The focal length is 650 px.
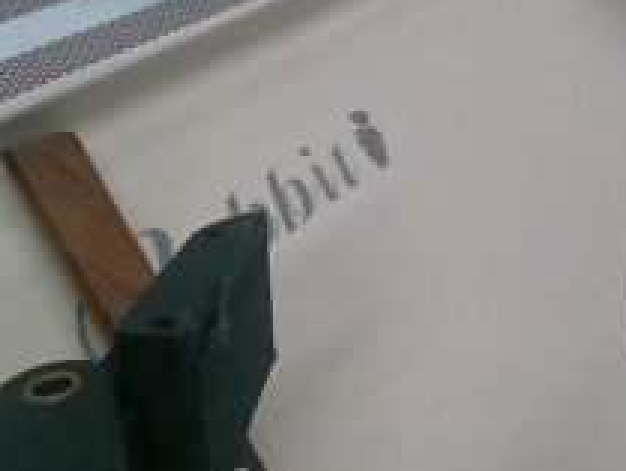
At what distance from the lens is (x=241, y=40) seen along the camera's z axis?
0.190 m

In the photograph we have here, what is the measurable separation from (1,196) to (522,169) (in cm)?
14.3

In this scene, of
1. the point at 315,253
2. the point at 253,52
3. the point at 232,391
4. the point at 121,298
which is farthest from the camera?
the point at 253,52

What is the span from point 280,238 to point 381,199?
32mm

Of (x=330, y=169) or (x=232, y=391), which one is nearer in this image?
(x=232, y=391)

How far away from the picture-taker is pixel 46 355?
0.452 ft

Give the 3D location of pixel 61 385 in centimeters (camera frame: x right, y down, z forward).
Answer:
(-2.7, 1.6, 7.4)

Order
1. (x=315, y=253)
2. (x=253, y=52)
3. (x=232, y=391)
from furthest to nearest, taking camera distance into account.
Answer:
(x=253, y=52), (x=315, y=253), (x=232, y=391)

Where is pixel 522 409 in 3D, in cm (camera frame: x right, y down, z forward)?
(5.3, 4.3, 15.6)

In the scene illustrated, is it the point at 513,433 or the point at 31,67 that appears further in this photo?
the point at 31,67

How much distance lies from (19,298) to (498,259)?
0.119 meters

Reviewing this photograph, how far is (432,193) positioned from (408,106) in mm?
32

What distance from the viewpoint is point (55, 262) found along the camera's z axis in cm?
14.8

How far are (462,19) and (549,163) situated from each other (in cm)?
6.3

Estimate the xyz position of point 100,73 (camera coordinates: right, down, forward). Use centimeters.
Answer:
(-5.1, -3.9, 16.5)

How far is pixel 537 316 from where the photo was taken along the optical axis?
172mm

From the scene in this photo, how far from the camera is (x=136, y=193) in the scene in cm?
16.1

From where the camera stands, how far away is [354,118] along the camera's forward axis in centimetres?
19.1

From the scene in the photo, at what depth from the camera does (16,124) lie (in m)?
0.153

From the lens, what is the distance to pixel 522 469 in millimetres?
148

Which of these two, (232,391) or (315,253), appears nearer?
(232,391)

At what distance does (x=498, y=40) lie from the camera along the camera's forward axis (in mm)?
227
